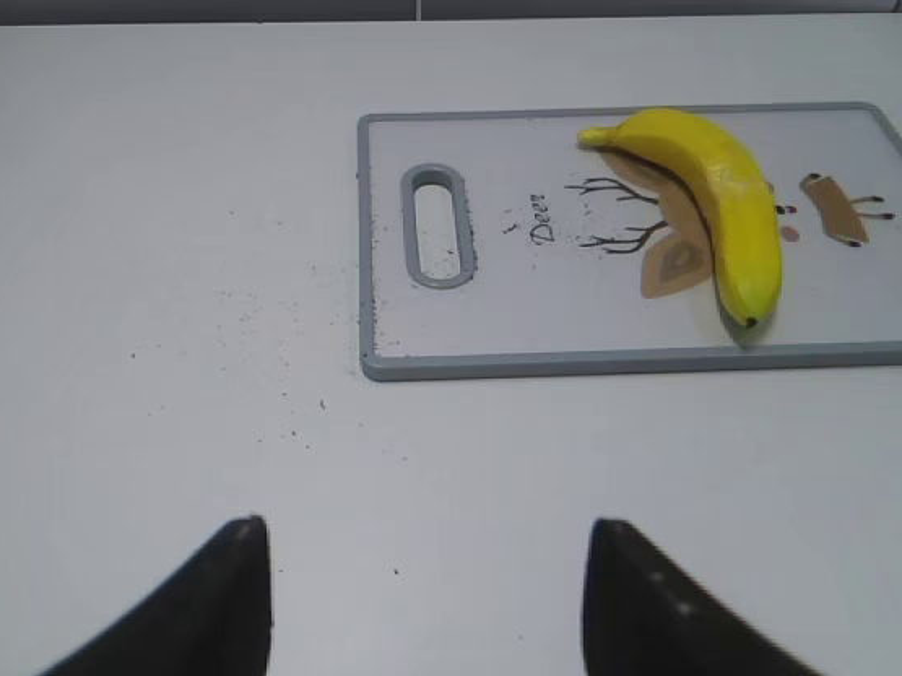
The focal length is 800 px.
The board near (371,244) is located 37.5cm from the end effector's fingertips.
